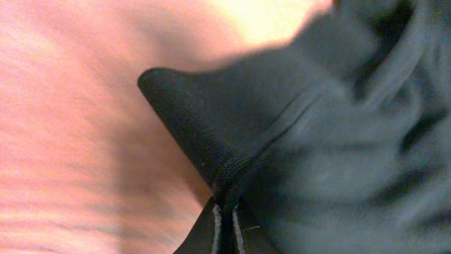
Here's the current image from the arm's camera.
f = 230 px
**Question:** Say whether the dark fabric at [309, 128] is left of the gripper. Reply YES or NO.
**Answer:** NO.

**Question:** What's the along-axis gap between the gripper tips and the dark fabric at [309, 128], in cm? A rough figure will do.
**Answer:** 9 centimetres.

